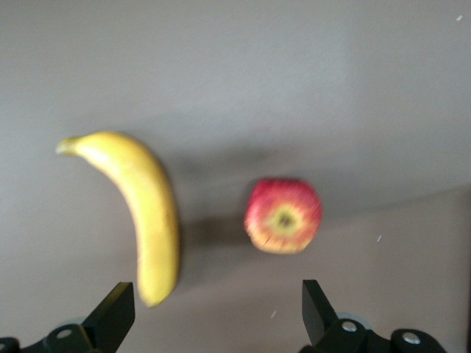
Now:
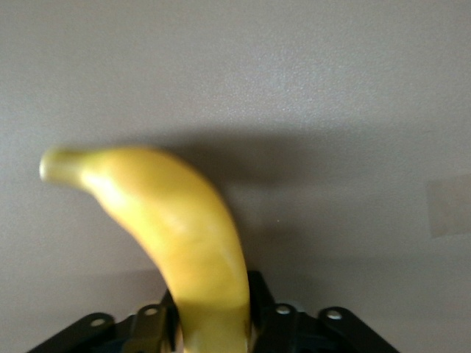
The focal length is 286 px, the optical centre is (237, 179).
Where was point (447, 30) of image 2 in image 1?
[239, 61]
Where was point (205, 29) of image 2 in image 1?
[132, 67]
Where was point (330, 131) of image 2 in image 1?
[196, 110]
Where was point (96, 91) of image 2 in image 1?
[81, 100]
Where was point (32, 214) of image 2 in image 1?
[53, 167]
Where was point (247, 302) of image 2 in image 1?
[163, 191]
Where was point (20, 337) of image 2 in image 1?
[51, 237]
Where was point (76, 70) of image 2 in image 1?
[71, 91]
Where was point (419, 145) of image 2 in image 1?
[237, 113]
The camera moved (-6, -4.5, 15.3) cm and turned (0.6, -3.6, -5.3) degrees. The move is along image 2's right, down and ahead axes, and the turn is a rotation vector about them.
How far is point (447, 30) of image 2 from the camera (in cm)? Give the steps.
In image 1: (239, 61)
Lens distortion: small
Corrected for the turn = (239, 61) rotated by (-0.6, 3.6, 5.3) degrees = (268, 66)
Parallax in x = 268 - 447 = -179 px
Pixels from centre = 268 - 237 = 31 px
Depth = (focal length * move right - pixels from centre * move ahead) / parallax = (286 * (-6) - 31 * 15.3) / (-179) = (-1716 - 474.3) / (-179) = -2190.3 / (-179) = 12.2 cm
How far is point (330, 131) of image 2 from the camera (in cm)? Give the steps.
In image 1: (196, 110)
Lens distortion: small
Corrected for the turn = (196, 110) rotated by (-0.6, 3.6, 5.3) degrees = (221, 111)
Parallax in x = 221 - 330 = -109 px
Pixels from centre = 221 - 237 = -16 px
Depth = (focal length * move right - pixels from centre * move ahead) / parallax = (286 * (-6) - (-16) * 15.3) / (-109) = (-1716 - (-244.8)) / (-109) = -1471.2 / (-109) = 13.5 cm
